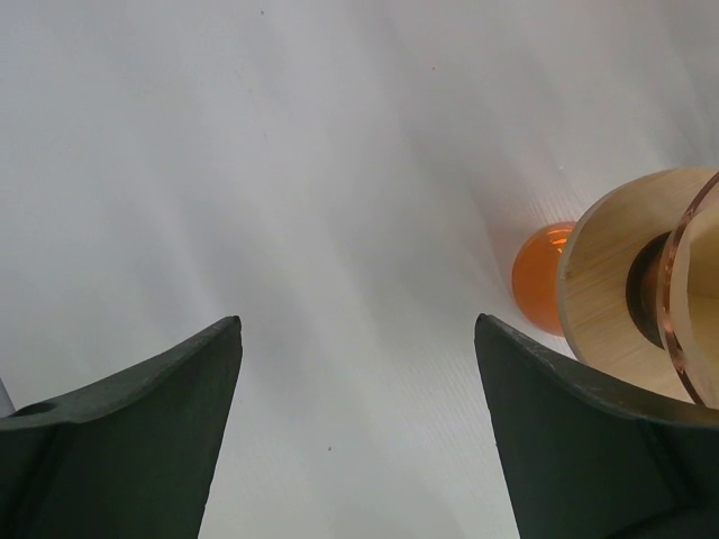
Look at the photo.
Distance of pixel column 645, row 63 from the lens, in inches?

13.6

Taking pixel column 188, row 357 as the closer one, how much farther is pixel column 212, row 72, in inches?

10.1

Calculate the distance from pixel column 494, row 210 to pixel column 132, row 65. (Unit: inches)

12.8

Quick one: depth of pixel column 139, row 118, in inches?

14.3

What is the depth value of pixel column 132, row 65, in inches?

14.4

Range to pixel column 538, row 235, in inches?

13.2

Depth reading at pixel column 494, row 210, in inches?

13.8

Find the distance between pixel column 188, row 357 and pixel column 139, row 118. (Unit: inches)

13.1

